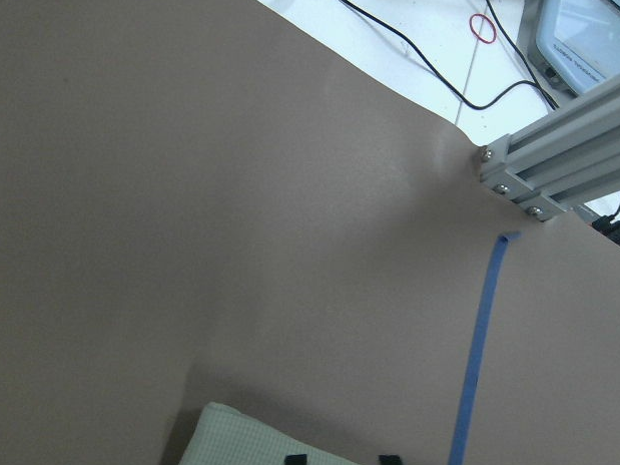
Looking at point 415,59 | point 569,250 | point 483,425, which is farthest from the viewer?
point 415,59

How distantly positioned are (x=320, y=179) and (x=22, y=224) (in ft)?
0.503

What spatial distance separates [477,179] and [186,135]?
20.2cm

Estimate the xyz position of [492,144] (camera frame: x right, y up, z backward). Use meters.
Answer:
(0.130, 0.062, -0.331)

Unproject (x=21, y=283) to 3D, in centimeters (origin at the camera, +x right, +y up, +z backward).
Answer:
(-12.3, -2.2, -19.8)

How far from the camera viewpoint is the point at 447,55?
1.718 feet

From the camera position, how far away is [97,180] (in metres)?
0.223

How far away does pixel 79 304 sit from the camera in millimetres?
205

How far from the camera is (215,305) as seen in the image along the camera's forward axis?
231mm

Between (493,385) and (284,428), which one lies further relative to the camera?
(493,385)

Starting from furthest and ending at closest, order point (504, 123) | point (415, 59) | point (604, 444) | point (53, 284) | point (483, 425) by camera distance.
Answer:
1. point (504, 123)
2. point (415, 59)
3. point (604, 444)
4. point (483, 425)
5. point (53, 284)

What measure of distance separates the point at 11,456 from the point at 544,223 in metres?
0.350

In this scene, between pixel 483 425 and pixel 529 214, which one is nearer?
pixel 483 425

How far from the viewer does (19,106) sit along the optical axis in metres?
0.217

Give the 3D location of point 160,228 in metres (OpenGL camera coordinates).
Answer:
(-0.073, 0.002, -0.229)

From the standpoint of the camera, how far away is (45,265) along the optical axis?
0.669 ft

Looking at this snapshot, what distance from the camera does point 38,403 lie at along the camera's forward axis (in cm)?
18.9

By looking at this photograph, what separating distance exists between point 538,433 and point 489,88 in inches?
15.25

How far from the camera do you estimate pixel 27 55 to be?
225 mm

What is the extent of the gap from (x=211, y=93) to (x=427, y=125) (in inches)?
5.97

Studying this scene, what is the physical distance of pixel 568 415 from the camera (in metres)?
0.310

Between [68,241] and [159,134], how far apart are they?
7.0 centimetres

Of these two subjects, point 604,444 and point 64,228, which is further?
point 604,444
